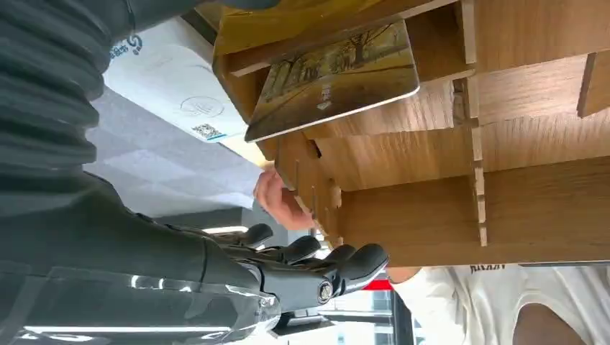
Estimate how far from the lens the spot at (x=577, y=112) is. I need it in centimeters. 15.7
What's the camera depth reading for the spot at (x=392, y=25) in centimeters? 11.0
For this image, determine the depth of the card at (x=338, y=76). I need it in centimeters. 10.4
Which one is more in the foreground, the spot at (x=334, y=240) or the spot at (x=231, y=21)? spot at (x=231, y=21)
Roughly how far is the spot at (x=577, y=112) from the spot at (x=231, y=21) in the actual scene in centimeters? 17.7
